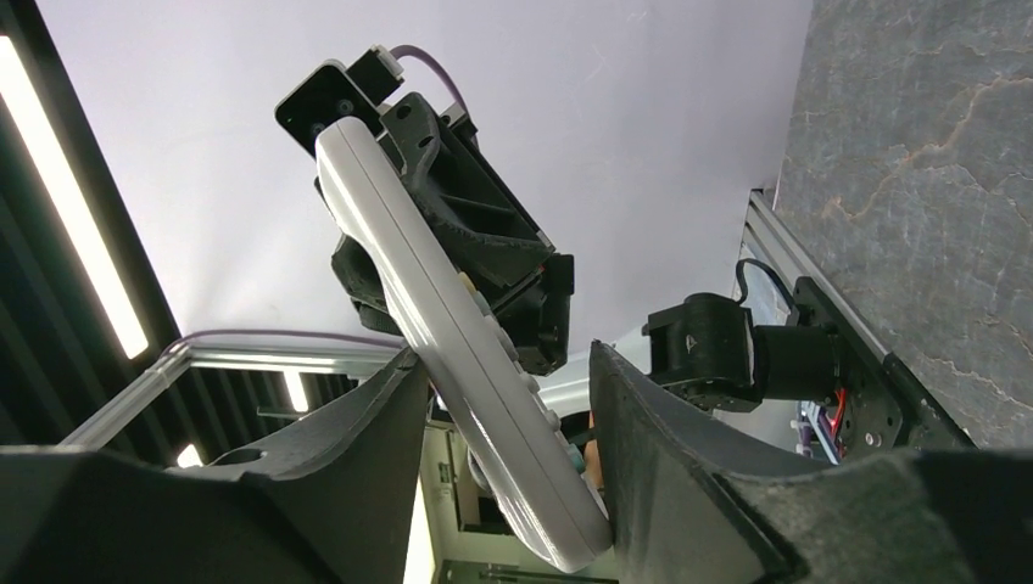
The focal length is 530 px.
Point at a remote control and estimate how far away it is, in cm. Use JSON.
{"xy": [414, 262], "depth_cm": 12.9}
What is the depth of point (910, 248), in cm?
34.6
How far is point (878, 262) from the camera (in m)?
0.38
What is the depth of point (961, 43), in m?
0.30
